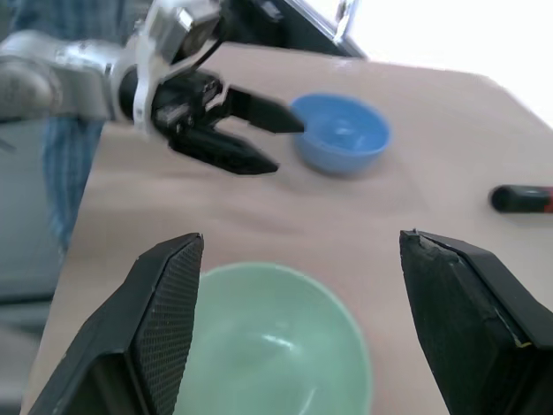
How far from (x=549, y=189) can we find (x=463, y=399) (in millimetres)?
493

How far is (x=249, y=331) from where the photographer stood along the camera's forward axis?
10.67 inches

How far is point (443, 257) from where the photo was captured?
3.02 inches

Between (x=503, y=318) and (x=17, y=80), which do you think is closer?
(x=503, y=318)

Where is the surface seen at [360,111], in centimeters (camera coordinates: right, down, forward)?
(11.5, -13.2, 47.8)

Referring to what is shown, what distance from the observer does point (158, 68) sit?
0.863ft

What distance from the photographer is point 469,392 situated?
0.219 feet

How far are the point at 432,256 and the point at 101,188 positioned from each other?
352 mm

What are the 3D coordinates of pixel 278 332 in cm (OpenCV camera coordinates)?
(0.2, 9.8, 27.5)

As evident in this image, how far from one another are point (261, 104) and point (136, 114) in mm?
113

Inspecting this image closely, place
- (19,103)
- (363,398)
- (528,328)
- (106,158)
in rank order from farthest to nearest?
(106,158), (19,103), (363,398), (528,328)

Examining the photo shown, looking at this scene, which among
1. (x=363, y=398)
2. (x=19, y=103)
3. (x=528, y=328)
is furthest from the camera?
(x=19, y=103)

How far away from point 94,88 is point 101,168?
0.113 meters

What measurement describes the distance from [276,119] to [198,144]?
0.296ft

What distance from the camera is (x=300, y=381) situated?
0.852 ft

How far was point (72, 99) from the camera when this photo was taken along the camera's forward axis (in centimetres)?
29.4

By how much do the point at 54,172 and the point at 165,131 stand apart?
794mm

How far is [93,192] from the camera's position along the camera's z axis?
0.351 meters

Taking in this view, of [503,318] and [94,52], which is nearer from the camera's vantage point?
[503,318]

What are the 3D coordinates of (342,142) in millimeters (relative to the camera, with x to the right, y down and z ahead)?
(89, -88, 478)

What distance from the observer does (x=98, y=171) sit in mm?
371

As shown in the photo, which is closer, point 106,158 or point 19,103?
point 19,103

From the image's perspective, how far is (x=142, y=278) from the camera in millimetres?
70
